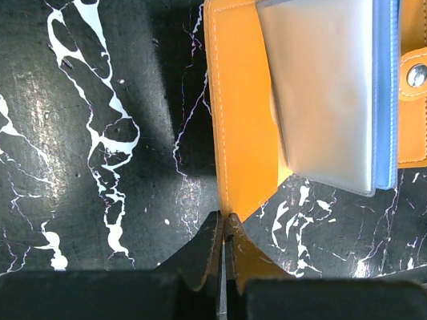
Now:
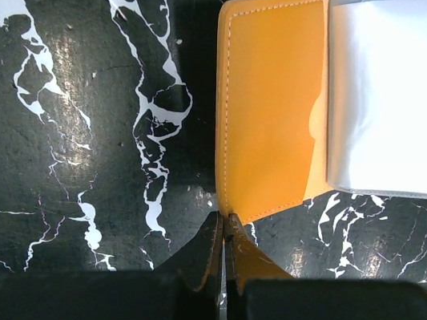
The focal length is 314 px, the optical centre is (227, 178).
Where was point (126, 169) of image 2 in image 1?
[85, 197]
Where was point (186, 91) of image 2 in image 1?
[132, 123]
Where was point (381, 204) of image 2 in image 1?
[328, 208]
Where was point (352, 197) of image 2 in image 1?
[300, 204]
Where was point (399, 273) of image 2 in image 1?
[355, 270]
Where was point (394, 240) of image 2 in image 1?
[345, 239]
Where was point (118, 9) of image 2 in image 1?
[64, 58]
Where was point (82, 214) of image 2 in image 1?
[47, 242]
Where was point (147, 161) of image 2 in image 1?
[104, 188]
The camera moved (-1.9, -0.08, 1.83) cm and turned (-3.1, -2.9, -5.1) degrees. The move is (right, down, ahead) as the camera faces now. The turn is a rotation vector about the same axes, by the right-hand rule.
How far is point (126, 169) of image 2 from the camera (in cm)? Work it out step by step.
Match in image 1: (85, 197)
Lens distortion: small
Corrected for the turn = (85, 197) rotated by (3.1, 2.9, 5.1) degrees = (103, 168)
Disparity in x = 103 - 126 = -23 px
Pixels from centre = 103 - 227 = -124 px
Depth = (focal length × move right - pixels from centre × move ahead) / disparity = (314 × (-1.9) - (-124) × 1.83) / (-23) = (-596.6 - (-226.92)) / (-23) = -369.68 / (-23) = 16.1 cm
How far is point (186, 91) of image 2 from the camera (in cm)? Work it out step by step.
Match in image 1: (132, 123)
Lens distortion: small
Corrected for the turn = (132, 123) rotated by (3.1, 2.9, 5.1) degrees = (154, 99)
Disparity in x = 154 - 186 = -32 px
Pixels from centre = 154 - 227 = -73 px
Depth = (focal length × move right - pixels from centre × move ahead) / disparity = (314 × (-1.9) - (-73) × 1.83) / (-32) = (-596.6 - (-133.59)) / (-32) = -463.01 / (-32) = 14.5 cm
